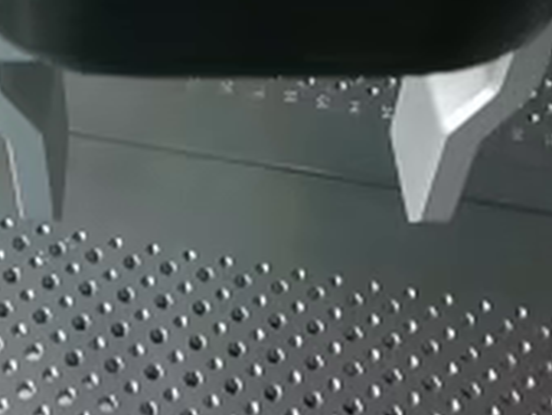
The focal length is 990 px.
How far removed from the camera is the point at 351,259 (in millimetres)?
551

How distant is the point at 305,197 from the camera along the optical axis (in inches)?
22.33

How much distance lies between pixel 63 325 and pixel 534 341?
0.246 meters

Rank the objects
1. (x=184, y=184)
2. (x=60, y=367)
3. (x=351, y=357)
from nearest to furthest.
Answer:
1. (x=60, y=367)
2. (x=351, y=357)
3. (x=184, y=184)

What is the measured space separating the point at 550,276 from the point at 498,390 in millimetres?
81

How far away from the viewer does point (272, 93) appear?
0.607 meters

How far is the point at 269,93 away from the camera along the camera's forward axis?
0.606 metres

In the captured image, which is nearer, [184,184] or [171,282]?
[171,282]

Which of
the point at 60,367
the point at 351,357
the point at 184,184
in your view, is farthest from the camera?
the point at 184,184

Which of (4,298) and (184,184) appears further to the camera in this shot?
(184,184)

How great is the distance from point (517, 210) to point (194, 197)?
188mm

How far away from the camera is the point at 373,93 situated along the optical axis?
0.622 meters

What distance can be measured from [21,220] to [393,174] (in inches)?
8.54

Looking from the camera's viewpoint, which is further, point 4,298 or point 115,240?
point 115,240

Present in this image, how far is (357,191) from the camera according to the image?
0.578 m

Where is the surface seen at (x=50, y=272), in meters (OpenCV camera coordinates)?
(-0.116, 0.034, 0.506)

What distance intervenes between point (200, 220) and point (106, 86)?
10.7cm

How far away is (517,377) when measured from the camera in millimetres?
532

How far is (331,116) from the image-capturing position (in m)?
0.605

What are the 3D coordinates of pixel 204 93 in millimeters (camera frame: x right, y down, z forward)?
(-43, -69, 595)

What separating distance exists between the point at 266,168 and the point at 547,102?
19.4cm

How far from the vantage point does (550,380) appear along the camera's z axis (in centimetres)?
53.5

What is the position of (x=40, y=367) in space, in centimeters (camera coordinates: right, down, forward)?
(-11.4, 7.8, 47.7)
